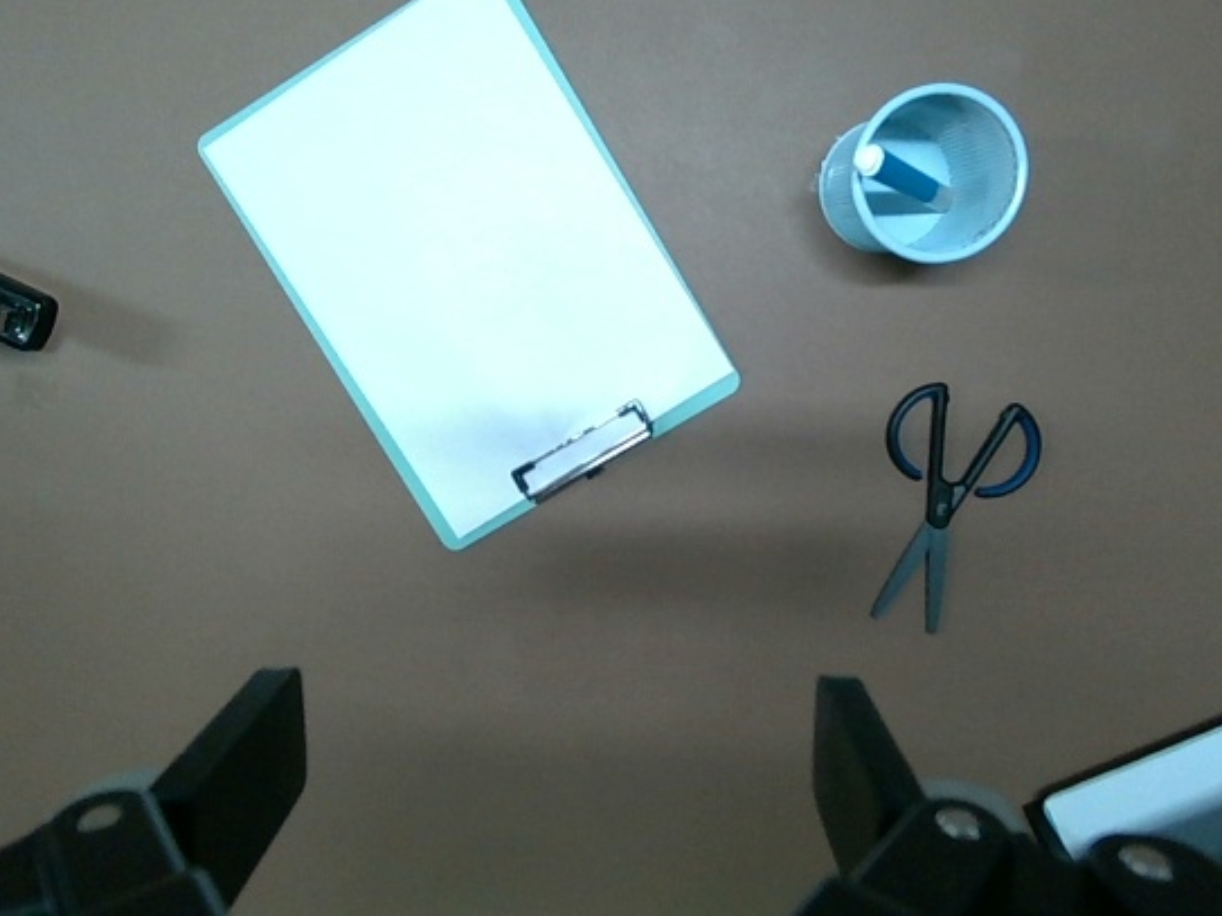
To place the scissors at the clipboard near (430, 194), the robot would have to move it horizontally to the left in the image.
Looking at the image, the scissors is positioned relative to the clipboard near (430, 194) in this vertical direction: down.
